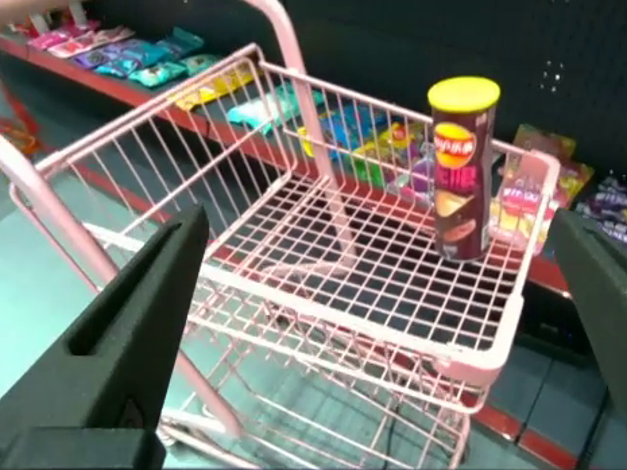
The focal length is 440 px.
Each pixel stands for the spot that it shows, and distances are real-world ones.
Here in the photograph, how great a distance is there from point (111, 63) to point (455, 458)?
1.317m

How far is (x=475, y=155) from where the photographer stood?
0.436m

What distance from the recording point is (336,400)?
0.993 m

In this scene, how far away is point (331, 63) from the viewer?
104.8 centimetres

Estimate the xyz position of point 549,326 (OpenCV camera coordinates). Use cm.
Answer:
(52.0, 20.2, 92.0)

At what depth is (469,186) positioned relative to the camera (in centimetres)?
45.7

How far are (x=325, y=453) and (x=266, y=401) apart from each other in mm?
179

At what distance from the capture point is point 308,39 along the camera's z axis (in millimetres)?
1047

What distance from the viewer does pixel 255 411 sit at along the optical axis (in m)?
1.001

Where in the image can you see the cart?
[363,322]

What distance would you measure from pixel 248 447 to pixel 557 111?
92.5 centimetres

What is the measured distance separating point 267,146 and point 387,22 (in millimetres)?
356

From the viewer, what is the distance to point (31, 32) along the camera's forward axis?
5.133 ft

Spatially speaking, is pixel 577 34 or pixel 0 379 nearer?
pixel 577 34

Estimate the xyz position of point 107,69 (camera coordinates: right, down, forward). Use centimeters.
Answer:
(-56.8, -46.0, 126.5)

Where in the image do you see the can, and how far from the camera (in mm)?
[460, 167], 448 mm

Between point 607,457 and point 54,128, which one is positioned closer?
point 607,457

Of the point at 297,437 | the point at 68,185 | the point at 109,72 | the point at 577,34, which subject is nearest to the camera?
the point at 577,34

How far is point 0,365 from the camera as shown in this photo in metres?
1.308
